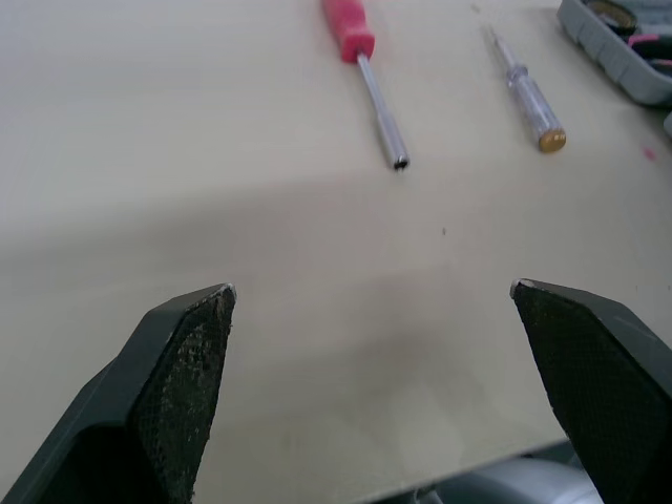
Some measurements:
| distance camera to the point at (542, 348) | 4 inches |
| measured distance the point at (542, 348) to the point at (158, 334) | 3 inches |
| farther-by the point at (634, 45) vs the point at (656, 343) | 7 inches |
